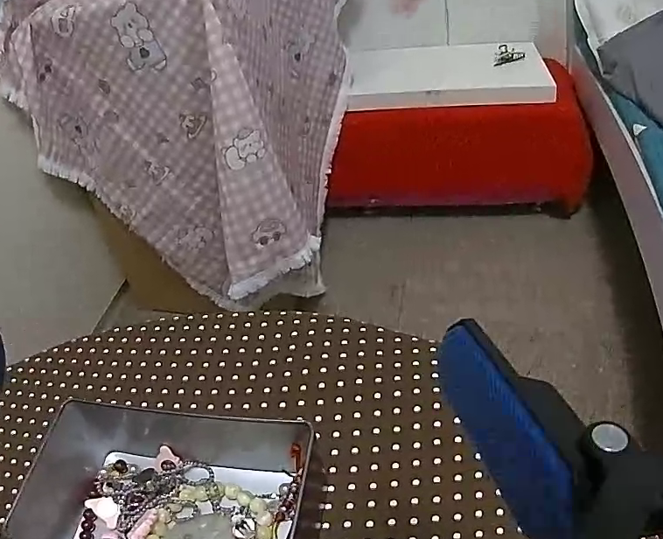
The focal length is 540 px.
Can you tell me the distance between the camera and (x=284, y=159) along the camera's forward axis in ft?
3.33

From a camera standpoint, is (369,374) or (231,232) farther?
(231,232)

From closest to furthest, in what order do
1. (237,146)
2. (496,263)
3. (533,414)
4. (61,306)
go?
(533,414)
(237,146)
(61,306)
(496,263)

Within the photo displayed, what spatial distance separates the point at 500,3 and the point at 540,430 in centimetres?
155.9

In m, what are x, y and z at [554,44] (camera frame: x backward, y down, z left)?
(-1.418, -0.623, -0.693)

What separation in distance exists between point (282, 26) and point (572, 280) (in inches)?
36.46

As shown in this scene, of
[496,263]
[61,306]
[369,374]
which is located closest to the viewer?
[369,374]

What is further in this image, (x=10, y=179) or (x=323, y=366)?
(x=10, y=179)

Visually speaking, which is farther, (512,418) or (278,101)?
(278,101)

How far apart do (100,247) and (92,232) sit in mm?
54

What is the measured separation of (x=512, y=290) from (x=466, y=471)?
106.8 centimetres

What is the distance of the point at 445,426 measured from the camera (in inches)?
12.32

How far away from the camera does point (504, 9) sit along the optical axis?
137.3 cm

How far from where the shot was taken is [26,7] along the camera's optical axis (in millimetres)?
868

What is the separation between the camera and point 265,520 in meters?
0.28

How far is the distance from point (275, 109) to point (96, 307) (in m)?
0.68

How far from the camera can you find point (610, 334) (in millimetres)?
1141

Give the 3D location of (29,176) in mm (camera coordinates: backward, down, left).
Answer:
(-979, -179, 619)

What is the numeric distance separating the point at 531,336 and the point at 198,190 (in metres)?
0.80

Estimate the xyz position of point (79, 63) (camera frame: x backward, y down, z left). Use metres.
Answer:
(-0.889, -0.385, 0.472)

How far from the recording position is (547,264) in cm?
133.2

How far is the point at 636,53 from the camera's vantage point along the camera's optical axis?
41.00 inches

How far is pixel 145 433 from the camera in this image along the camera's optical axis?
0.937 ft
